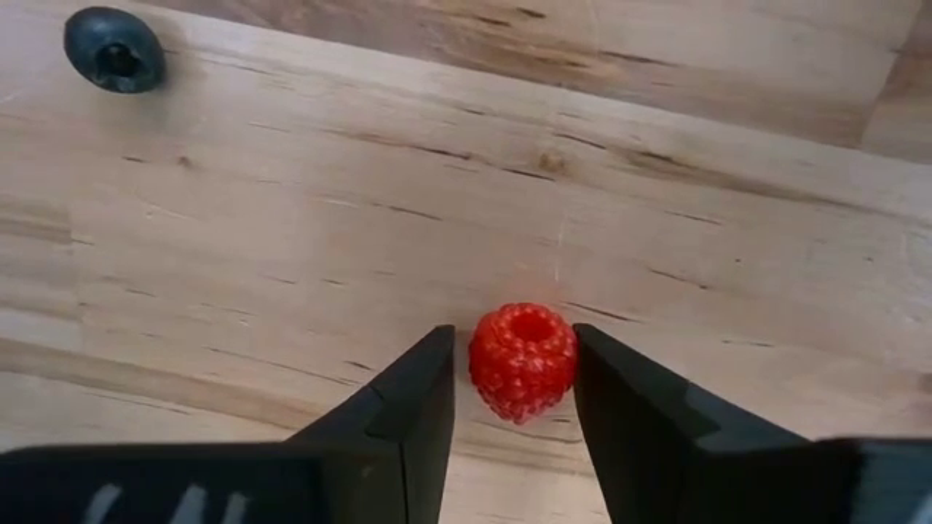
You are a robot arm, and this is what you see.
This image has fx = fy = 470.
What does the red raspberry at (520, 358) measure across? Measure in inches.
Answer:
I'd put it at 0.9 inches.
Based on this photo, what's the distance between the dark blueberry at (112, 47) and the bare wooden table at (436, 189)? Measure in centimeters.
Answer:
Roughly 6.6 centimeters in a straight line.
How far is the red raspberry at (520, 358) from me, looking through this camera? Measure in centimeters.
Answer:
It's about 9.6 centimeters away.
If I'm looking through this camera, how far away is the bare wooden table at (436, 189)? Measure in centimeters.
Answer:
10.3 centimeters.
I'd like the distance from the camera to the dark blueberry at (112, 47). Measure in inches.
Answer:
Somewhere near 3.4 inches.
